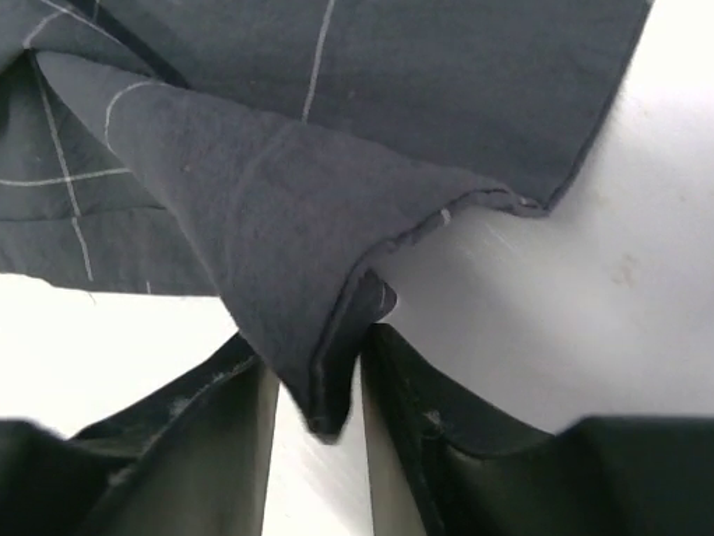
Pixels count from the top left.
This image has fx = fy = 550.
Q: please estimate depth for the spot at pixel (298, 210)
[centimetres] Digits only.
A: 10.2
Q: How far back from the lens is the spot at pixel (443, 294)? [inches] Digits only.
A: 5.9
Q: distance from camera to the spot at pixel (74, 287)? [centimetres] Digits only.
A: 20.2
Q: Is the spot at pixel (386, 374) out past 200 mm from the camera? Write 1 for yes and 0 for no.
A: 0
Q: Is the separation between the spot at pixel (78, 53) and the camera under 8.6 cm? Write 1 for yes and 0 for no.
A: 0
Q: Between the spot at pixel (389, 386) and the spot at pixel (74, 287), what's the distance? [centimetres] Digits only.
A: 15.7
